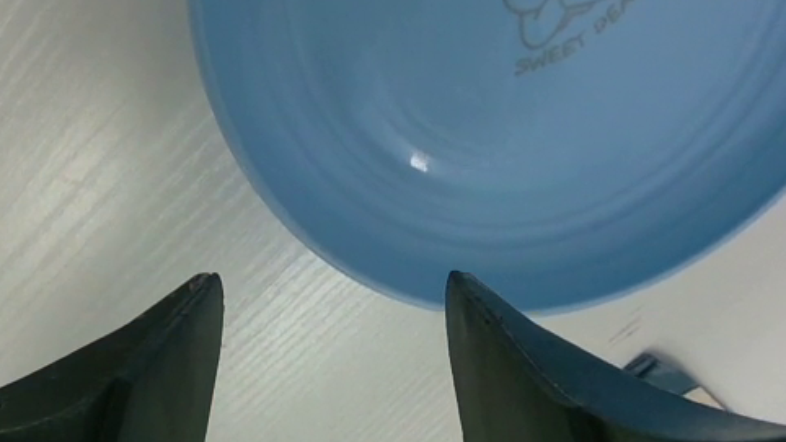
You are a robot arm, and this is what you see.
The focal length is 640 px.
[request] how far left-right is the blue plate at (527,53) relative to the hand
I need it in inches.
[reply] Right 2.3 inches.
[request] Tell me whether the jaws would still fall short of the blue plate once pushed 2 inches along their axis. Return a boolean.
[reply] True
